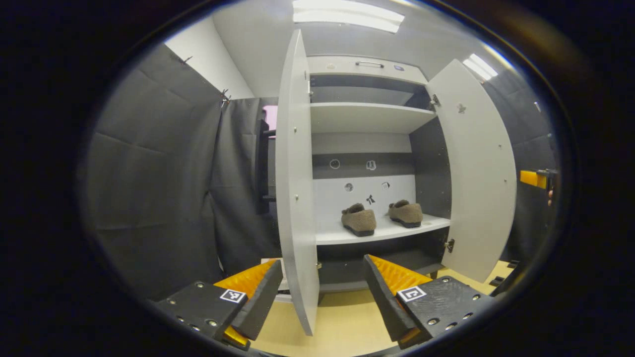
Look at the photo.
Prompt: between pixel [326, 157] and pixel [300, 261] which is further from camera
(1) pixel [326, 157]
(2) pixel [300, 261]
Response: 1

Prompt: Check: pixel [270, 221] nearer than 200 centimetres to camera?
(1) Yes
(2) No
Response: 1

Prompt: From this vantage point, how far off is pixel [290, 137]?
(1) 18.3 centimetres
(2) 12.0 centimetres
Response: 1

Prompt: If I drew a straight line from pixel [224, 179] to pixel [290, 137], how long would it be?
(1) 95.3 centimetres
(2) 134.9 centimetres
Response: 1

